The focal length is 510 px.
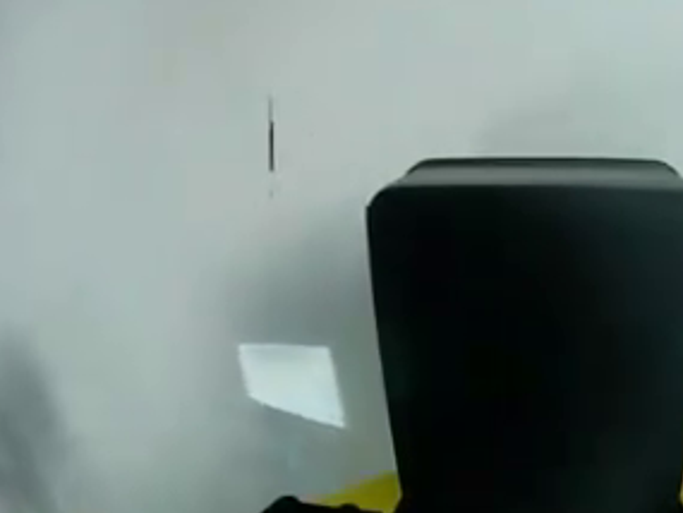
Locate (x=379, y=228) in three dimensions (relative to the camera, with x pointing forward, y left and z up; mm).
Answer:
(71, -5, 4)

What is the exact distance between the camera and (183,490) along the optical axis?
16.7cm

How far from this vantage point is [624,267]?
0.059 metres

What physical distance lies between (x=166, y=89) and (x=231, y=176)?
3.6 centimetres

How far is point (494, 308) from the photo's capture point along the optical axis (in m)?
0.067

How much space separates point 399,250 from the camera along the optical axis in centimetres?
7.0

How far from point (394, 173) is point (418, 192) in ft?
0.132

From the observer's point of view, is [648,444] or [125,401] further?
[125,401]

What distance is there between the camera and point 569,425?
2.66 inches

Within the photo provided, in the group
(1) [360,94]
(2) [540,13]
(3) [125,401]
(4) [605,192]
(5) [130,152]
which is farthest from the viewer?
(3) [125,401]

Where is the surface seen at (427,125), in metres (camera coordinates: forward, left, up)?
(0.101, -0.017, 0.027)

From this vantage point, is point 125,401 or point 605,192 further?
point 125,401

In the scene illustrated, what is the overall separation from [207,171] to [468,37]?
74mm

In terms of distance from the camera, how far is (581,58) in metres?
0.085

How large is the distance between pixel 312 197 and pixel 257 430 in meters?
0.069

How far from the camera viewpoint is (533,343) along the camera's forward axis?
6.6 centimetres

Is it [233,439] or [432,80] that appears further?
[233,439]

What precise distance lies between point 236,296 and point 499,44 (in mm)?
88

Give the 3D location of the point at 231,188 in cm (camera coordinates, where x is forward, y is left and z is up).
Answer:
(12.7, 2.9, 1.7)

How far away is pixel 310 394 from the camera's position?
0.128 meters

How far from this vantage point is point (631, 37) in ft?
0.261

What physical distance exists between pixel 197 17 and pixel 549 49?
93 millimetres

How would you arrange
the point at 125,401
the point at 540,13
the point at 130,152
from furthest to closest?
1. the point at 125,401
2. the point at 130,152
3. the point at 540,13
